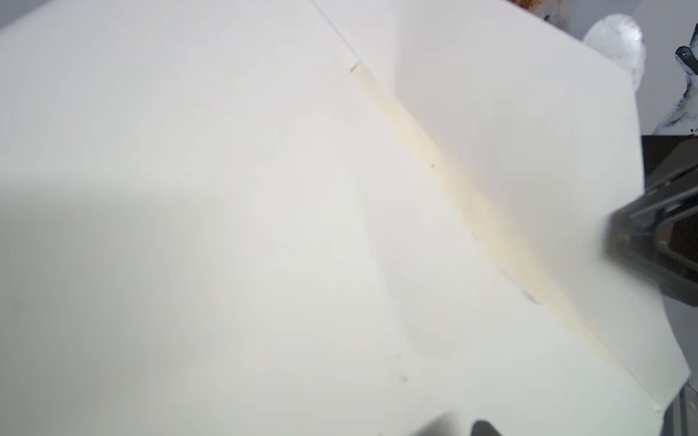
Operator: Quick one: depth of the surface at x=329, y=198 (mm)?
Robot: 85
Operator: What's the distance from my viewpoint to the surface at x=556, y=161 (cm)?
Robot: 13.1
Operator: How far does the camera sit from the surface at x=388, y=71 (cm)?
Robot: 10.4
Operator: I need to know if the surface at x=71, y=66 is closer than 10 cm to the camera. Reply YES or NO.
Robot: YES
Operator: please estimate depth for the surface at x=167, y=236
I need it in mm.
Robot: 63
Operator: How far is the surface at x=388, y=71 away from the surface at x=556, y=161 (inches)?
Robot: 2.7
